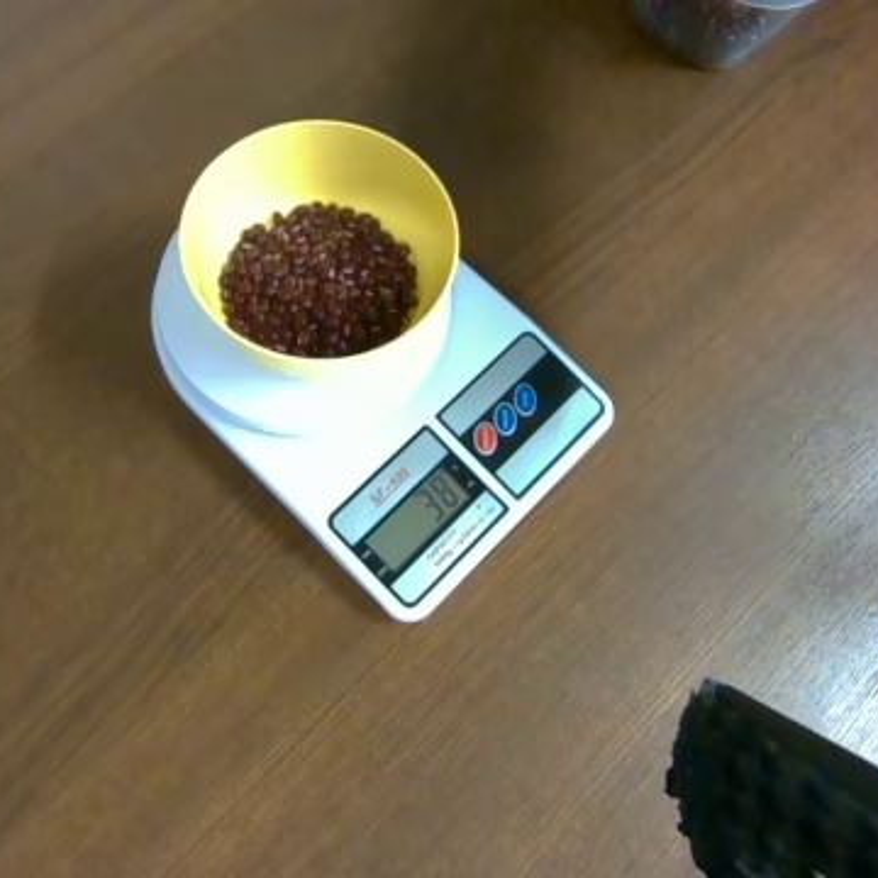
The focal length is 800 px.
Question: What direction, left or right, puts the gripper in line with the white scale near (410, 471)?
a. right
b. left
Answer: a

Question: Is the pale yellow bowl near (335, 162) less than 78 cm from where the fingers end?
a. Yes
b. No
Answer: a

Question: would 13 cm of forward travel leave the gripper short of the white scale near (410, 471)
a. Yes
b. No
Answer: a

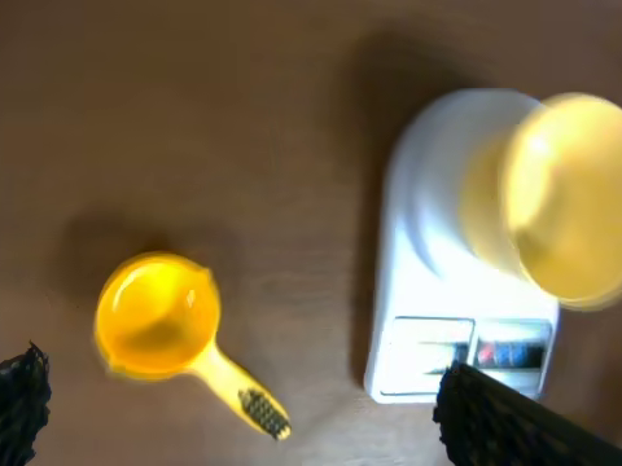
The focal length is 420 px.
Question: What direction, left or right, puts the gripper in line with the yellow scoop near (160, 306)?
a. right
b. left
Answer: b

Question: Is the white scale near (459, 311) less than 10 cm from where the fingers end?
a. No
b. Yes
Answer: a

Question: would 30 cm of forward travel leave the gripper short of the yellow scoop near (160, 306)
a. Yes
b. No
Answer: b

